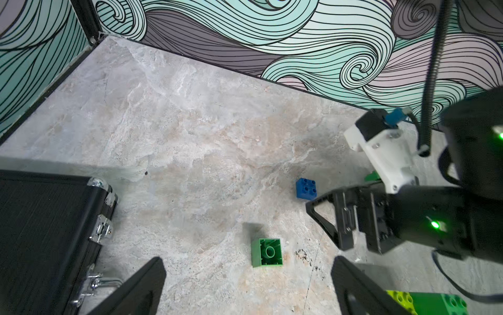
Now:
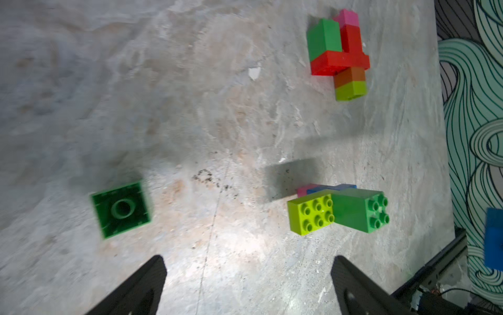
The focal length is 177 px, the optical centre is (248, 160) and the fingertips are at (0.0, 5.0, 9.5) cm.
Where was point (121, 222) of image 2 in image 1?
[267, 260]
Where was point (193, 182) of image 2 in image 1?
[294, 256]
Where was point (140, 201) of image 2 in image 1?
[278, 251]
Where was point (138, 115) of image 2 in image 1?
[270, 207]
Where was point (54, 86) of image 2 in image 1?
[240, 188]
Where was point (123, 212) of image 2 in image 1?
[269, 254]
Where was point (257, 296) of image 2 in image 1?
out of view
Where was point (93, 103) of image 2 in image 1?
[252, 198]
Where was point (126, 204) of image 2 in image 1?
[271, 250]
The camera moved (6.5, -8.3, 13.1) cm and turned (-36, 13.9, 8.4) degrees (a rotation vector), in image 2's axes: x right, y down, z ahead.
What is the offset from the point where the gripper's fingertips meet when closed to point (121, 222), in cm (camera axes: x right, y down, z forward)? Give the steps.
Same point in image 1: (267, 260)
Lens distortion: small
With the camera's turn undone = (267, 260) rotated by (36, -13.9, -8.4) degrees = (228, 139)
Shift in x = 228 - 121 = 107 px
Pixels from centre = 228 - 248 = -20 px
Depth = (focal length * move right - pixels from centre * move ahead) / shift = (177 * 6.5 - (-20) * 13.1) / 107 = (1150.5 - (-262)) / 107 = 1412.5 / 107 = 13.2 cm
Right of the camera ~ -9.5 cm
Down from the camera ~ 4.3 cm
Offset = (right, down, depth) - fingertips = (-9.5, 4.3, 13.2) - (0.0, 5.0, 9.5) = (-9.5, -0.7, 3.7) cm
Between the fingers? no
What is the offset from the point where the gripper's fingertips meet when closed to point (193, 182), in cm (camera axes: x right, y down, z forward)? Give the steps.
Same point in image 1: (294, 256)
Lens distortion: small
With the camera's turn undone = (294, 256) rotated by (36, -13.9, -8.4) degrees = (250, 132)
Shift in x = 250 - 193 = 57 px
Pixels from centre = 250 - 248 = 2 px
Depth = (focal length * move right - pixels from centre * move ahead) / shift = (177 * 6.5 - 2 * 13.1) / 57 = (1150.5 - 26.2) / 57 = 1124.3 / 57 = 19.7 cm
Right of the camera = (x - centre x) * depth / focal length = (193 - 248) * 19.7 / 177 = -6.1 cm
Down from the camera = (y - centre y) * depth / focal length = (182 - 160) * 19.7 / 177 = 2.4 cm
Offset = (right, down, depth) - fingertips = (-6.1, 2.4, 19.7) - (0.0, 5.0, 9.5) = (-6.1, -2.6, 10.2) cm
Between the fingers? no
